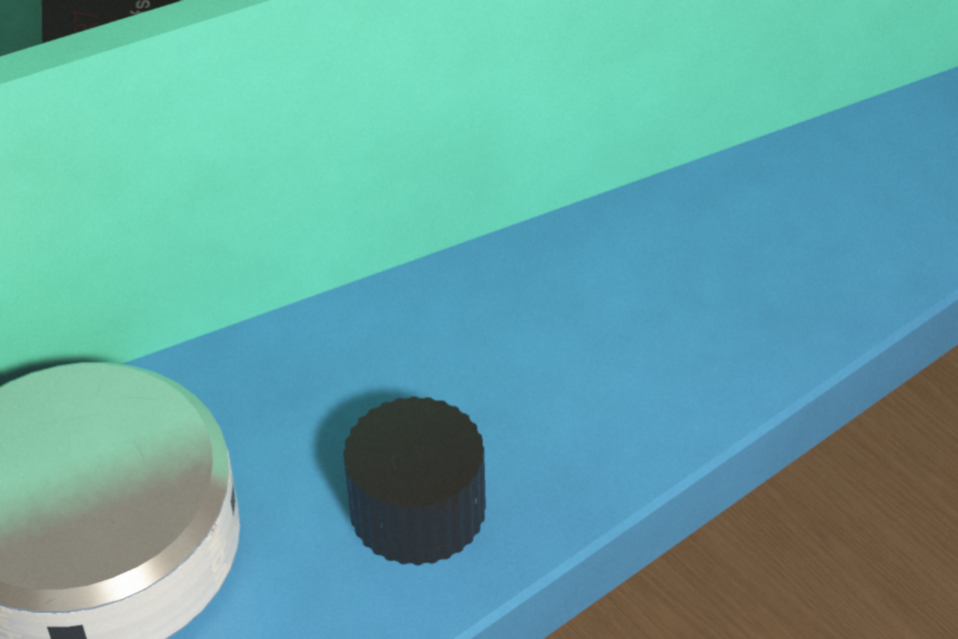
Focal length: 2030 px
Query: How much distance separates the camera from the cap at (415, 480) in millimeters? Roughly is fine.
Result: Approx. 556mm
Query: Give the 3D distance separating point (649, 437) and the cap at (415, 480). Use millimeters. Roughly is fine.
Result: Approx. 81mm
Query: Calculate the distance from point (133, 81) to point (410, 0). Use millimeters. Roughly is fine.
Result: Approx. 82mm
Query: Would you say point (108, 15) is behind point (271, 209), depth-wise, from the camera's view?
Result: Yes
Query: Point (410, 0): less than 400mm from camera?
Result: No
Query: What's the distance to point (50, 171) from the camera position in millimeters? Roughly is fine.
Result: Approx. 557mm
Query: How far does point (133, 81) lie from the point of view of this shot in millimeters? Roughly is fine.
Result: Approx. 548mm
